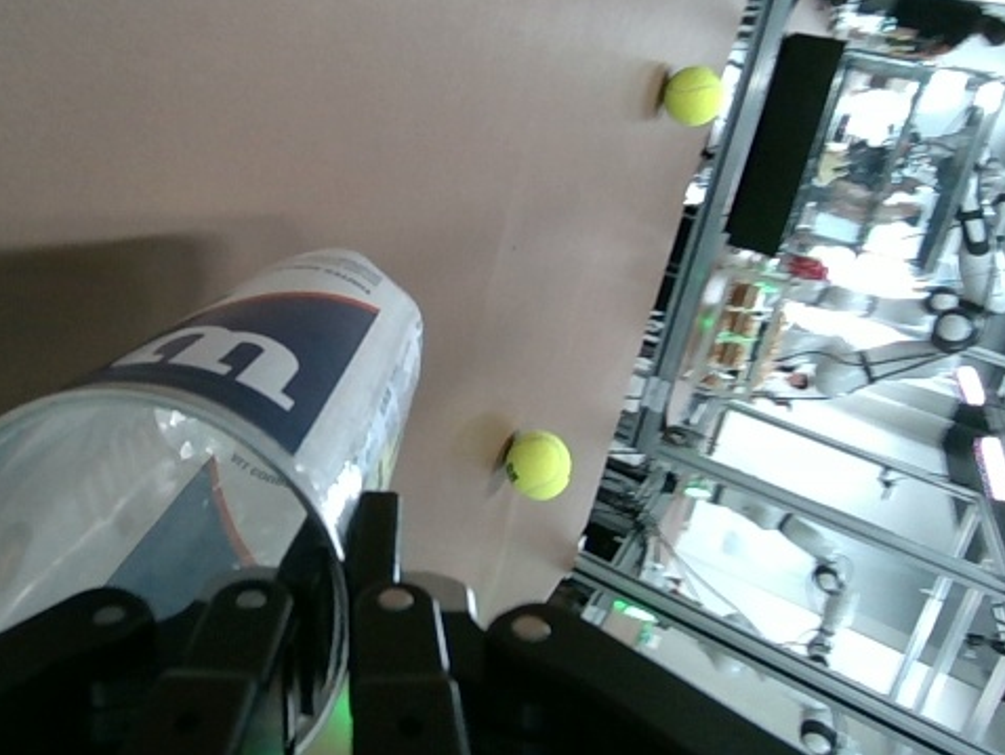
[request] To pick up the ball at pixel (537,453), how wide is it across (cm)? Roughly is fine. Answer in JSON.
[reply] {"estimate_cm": 6}
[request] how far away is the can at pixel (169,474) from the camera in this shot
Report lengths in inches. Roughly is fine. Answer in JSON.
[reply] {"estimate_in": 8}
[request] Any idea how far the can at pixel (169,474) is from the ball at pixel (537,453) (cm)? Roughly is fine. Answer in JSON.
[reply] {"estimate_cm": 66}
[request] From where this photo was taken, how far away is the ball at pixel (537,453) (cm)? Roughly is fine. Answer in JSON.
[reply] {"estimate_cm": 81}
